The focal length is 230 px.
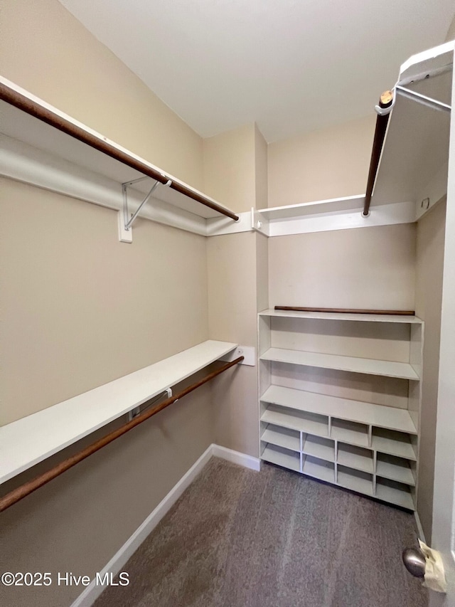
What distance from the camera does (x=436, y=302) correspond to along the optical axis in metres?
1.19

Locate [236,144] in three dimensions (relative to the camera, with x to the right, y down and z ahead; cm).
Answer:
(7, -123, 178)

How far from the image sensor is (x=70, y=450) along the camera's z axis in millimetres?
1015

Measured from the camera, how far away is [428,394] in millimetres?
1276

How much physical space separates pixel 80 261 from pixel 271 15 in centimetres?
141

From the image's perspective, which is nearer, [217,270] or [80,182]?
[80,182]

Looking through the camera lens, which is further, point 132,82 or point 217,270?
point 217,270

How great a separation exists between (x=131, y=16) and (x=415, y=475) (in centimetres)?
293

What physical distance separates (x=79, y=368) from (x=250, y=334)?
116 cm

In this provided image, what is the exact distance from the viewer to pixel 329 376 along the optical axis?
72.9 inches

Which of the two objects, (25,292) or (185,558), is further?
(185,558)

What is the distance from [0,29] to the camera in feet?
2.61

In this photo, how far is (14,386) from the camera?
849 millimetres

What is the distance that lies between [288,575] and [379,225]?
85.6 inches

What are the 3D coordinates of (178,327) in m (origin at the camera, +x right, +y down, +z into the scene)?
(-0.35, 0.17, 1.64)

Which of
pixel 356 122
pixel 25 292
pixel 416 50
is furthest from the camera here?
pixel 356 122

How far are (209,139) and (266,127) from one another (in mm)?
467

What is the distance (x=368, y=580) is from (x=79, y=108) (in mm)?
2684

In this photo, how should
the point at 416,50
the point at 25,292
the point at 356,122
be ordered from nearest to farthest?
1. the point at 25,292
2. the point at 416,50
3. the point at 356,122

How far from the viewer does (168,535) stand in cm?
140

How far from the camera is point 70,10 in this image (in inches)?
38.4

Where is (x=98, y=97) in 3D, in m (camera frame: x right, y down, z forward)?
(-0.62, -0.99, 1.11)

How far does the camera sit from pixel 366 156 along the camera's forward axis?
5.49 ft
